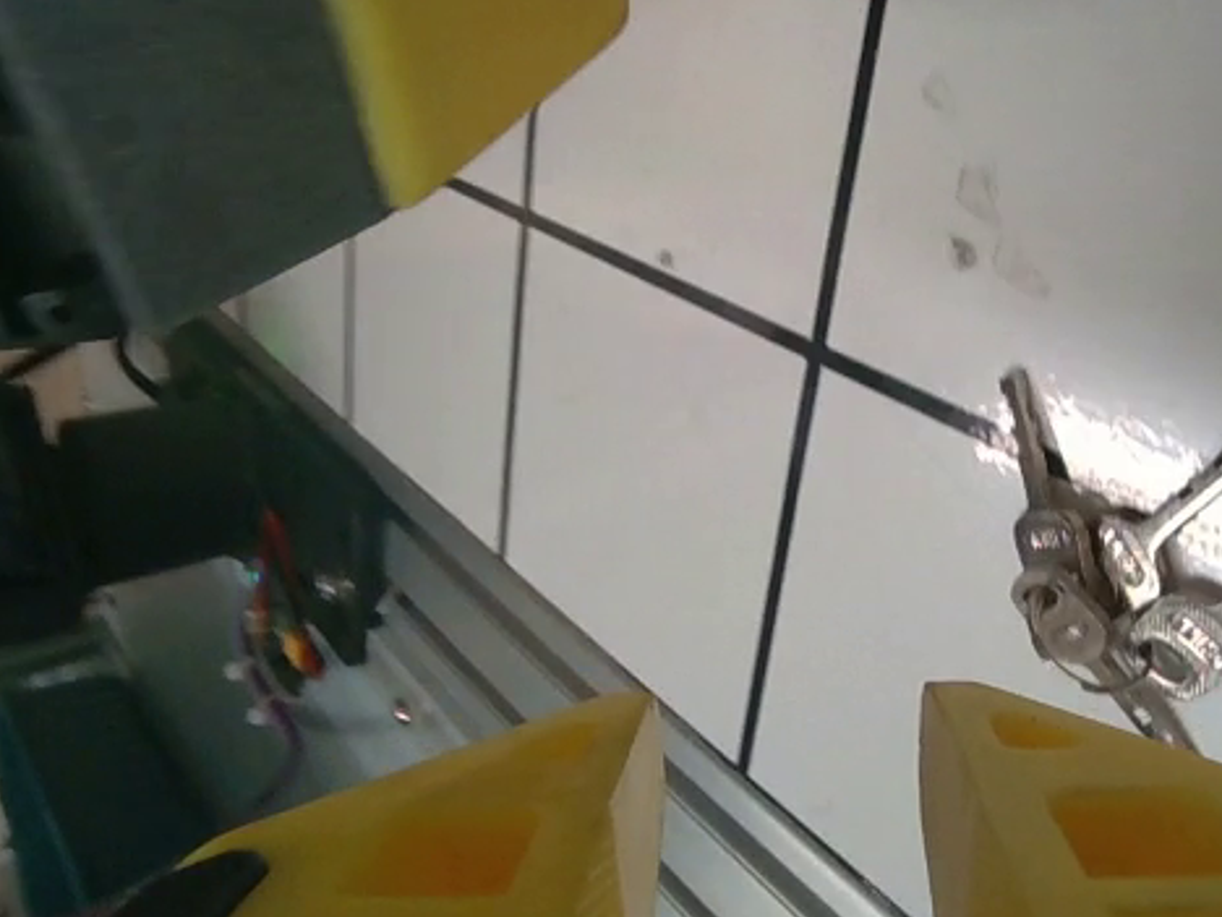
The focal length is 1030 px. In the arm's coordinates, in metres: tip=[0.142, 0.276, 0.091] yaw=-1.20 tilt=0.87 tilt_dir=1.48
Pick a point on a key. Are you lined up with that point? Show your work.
Key: pixel (1197, 646)
Where the gripper would land if lowered straight down: (1185, 552)
Gap right in the picture ≈ 0.002 m
Gap up in the picture ≈ -0.014 m
Picture right, in the arm's axes = (cos(yaw), sin(yaw)) = (cos(-1.20), sin(-1.20)) = (0.362, -0.932)
Picture up, in the arm's axes = (-sin(yaw), cos(yaw)) = (0.932, 0.362)
Move = gap right × picture right + gap up × picture up = 0.002 × (0.362, -0.932) + (-0.014) × (0.932, 0.362) = (-0.012, -0.007) m
New position = tip + move = (0.142, 0.276) + (-0.012, -0.007) = (0.130, 0.269) m
Length of the move = √((-0.012)² + (-0.007)²) = 0.014 m
Lined up (within 0.02 m)? 0.014 < 0.02, so yes
